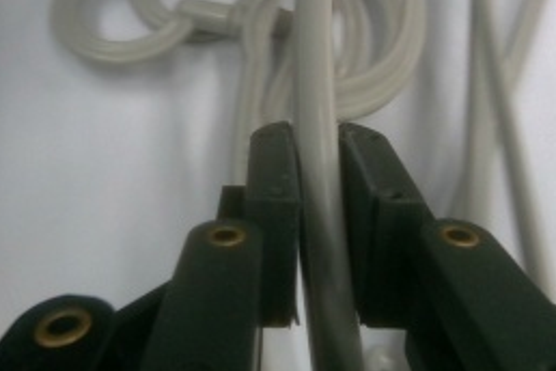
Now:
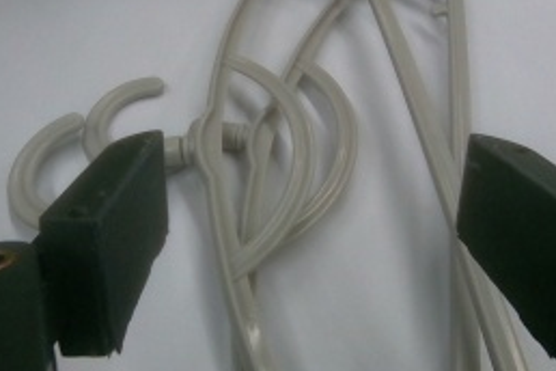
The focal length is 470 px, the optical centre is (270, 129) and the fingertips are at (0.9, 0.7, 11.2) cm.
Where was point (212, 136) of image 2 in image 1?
[263, 17]
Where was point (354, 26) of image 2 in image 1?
out of view
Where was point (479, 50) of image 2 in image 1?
out of view
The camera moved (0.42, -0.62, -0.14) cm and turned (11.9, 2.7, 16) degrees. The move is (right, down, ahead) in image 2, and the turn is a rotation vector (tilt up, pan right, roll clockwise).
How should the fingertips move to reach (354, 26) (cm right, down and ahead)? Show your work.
In image 1: out of view, so can't triangulate
Depth by eye ≈ 29.7 cm
Right of the camera = (x - centre x) · depth / focal length = (354 - 270) · 29.7 / 470 = 5.3 cm
Down from the camera = (y - centre y) · depth / focal length = (26 - 129) · 29.7 / 470 = -6.5 cm
From the fingertips = (right, down, depth) - fingertips = (5.3, -6.5, 29.7) - (0.9, 0.7, 11.2) = (4.4, -7.2, 18.5) cm
Is that point where the fingertips would close? no
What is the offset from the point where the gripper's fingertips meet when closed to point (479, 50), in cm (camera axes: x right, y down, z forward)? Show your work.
In image 1: out of view, so can't triangulate
Depth by eye ≈ 28.8 cm
Right of the camera = (x - centre x) · depth / focal length = (479 - 270) · 28.8 / 470 = 12.8 cm
Down from the camera = (y - centre y) · depth / focal length = (50 - 129) · 28.8 / 470 = -4.8 cm
From the fingertips = (right, down, depth) - fingertips = (12.8, -4.8, 28.8) - (0.9, 0.7, 11.2) = (11.9, -5.5, 17.6) cm
Is that point where the fingertips would close? no
